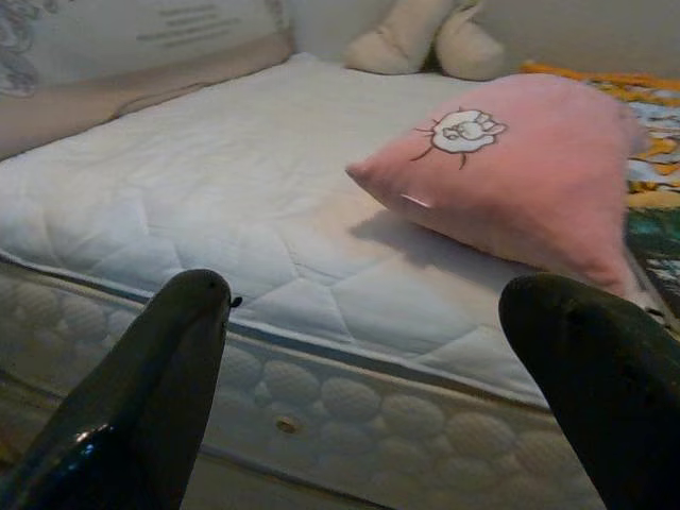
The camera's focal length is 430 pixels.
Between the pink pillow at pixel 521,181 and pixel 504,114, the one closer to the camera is the pink pillow at pixel 521,181.
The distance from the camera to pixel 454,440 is four hundred thirty-two millimetres.
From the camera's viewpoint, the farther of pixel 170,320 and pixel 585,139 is pixel 585,139.
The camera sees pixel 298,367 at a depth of four hundred forty-seven millimetres.
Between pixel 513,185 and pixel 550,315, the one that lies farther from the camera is pixel 513,185.
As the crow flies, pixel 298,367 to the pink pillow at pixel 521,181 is two hundred seventy-eight millimetres.
